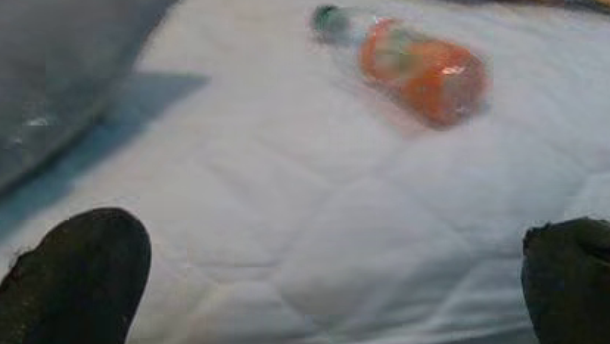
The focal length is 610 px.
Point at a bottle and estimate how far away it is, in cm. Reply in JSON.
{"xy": [407, 68], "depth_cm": 47.7}
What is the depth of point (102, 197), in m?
0.46
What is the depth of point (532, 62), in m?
0.53
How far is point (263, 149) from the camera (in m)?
0.49
